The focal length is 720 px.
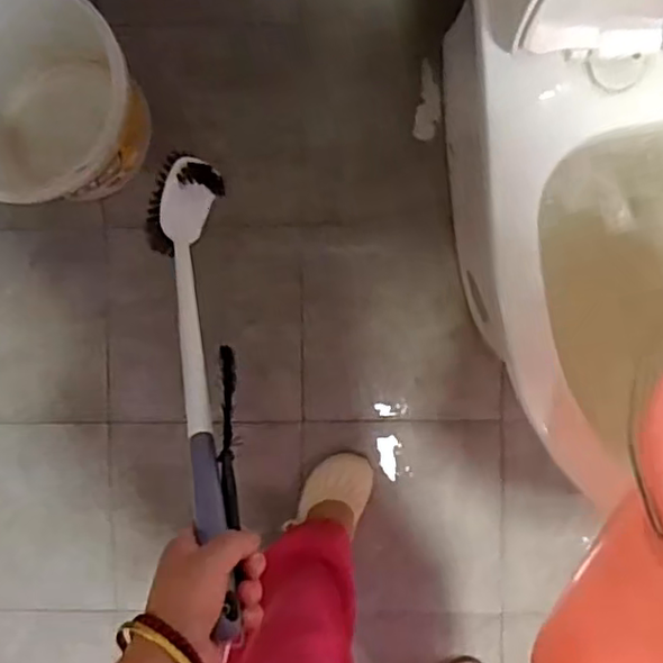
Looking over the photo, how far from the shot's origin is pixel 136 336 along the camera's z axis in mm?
1166

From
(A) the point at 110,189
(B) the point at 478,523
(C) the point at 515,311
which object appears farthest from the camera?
(B) the point at 478,523

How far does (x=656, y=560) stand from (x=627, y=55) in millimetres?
434

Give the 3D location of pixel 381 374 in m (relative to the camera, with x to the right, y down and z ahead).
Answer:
(0.077, 0.067, 1.140)

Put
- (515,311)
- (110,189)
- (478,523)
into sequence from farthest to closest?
1. (478,523)
2. (110,189)
3. (515,311)

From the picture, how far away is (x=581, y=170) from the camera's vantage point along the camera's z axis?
0.771 meters

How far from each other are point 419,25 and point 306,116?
21.5cm

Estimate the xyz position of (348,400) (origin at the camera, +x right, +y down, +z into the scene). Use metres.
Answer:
(0.026, 0.108, 1.142)

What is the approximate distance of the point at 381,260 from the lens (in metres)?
1.129

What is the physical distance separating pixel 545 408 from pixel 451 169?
0.496m

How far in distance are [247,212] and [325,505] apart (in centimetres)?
47.0

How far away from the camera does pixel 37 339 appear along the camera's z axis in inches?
45.29

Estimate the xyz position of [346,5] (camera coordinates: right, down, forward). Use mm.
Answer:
(22, -499, 1095)

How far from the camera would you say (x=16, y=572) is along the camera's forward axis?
1190mm

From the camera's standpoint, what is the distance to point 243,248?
111.8cm

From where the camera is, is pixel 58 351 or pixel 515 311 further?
pixel 58 351

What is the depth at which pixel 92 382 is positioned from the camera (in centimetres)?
114.0

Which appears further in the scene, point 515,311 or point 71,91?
point 71,91

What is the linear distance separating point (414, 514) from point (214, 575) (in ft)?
2.440

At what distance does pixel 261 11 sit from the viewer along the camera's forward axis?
3.666 ft

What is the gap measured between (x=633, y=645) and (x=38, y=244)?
38.40 inches

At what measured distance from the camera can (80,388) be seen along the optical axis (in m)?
1.146

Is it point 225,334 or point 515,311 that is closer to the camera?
point 515,311
